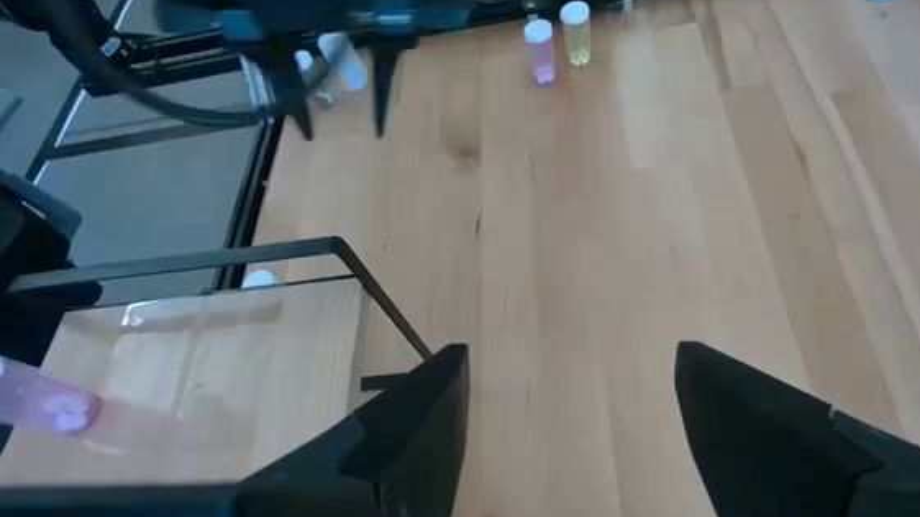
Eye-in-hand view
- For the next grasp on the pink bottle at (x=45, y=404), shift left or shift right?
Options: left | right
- left
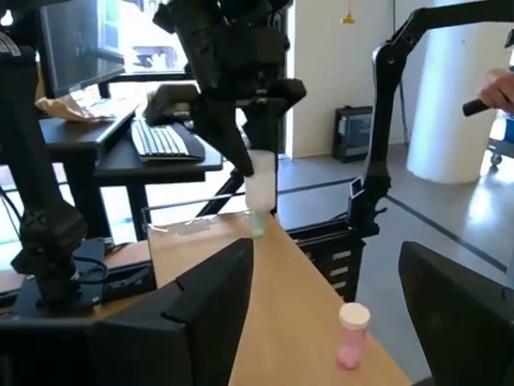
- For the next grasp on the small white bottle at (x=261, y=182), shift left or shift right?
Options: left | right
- left
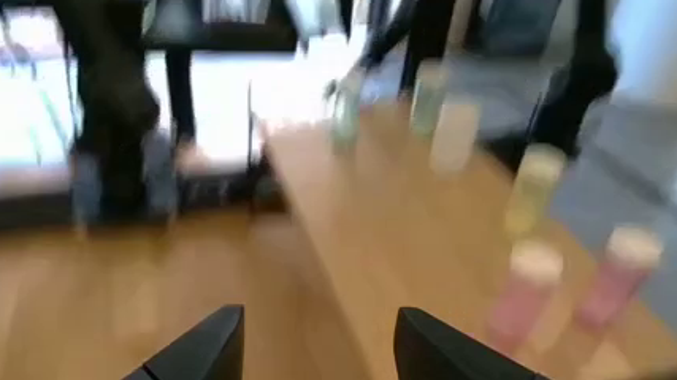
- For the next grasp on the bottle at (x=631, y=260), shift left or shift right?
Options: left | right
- right
